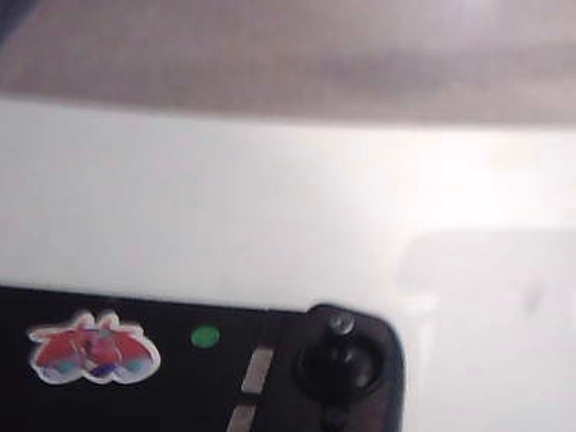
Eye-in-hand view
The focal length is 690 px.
Operator: Length of the red sticker located at (x=92, y=351) (longest side) in millimetres?
Robot: 43
Operator: Depth estimate for the red sticker located at (x=92, y=351), please. [millimetres]
Robot: 247
